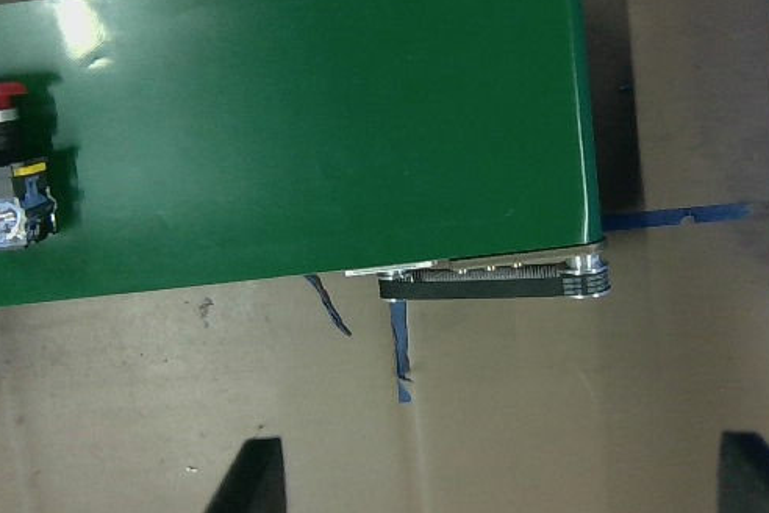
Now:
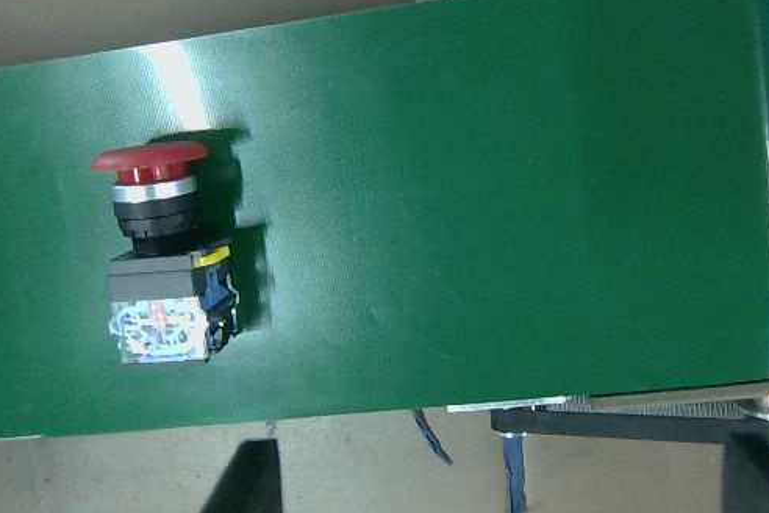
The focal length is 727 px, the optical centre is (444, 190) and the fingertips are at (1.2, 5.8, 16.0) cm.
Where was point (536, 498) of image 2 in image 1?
[417, 359]
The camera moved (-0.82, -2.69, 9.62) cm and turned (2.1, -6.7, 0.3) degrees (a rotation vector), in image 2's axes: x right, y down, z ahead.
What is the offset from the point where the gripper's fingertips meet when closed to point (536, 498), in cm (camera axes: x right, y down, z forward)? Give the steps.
In image 1: (417, 359)
Lens distortion: small
Without the rotation = (417, 359) rotated by (-2.1, 6.7, -0.3) degrees = (503, 388)
Parallax in y = 388 - 498 = -110 px
Pixels from centre = 388 - 190 = 198 px
Depth = (focal length * move down - pixels from centre * move ahead) / parallax = (727 * (-2.69) - 198 * 9.62) / (-110) = (-1955.63 - 1904.76) / (-110) = -3860.39 / (-110) = 35.1 cm
Right of the camera = (x - centre x) * depth / focal length = (536 - 444) * 35.1 / 727 = 4.4 cm
Down from the camera = (y - centre y) * depth / focal length = (498 - 190) * 35.1 / 727 = 14.9 cm
Offset = (right, down, depth) - fingertips = (4.4, 14.9, 35.1) - (1.2, 5.8, 16.0) = (3.2, 9.1, 19.1) cm
Would closing now pinch that exact spot? no
